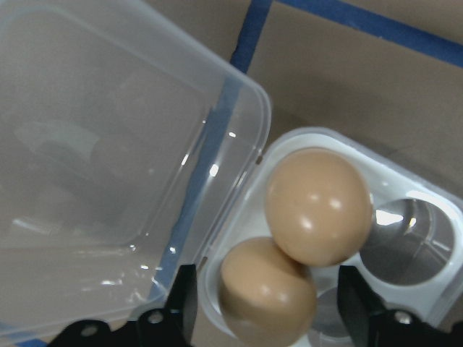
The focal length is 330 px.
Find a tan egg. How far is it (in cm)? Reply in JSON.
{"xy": [268, 293], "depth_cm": 12.9}
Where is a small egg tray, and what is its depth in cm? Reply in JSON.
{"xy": [430, 298], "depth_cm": 14.9}
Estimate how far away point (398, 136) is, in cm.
17.2
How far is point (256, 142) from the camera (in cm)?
17.6
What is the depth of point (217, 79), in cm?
17.5
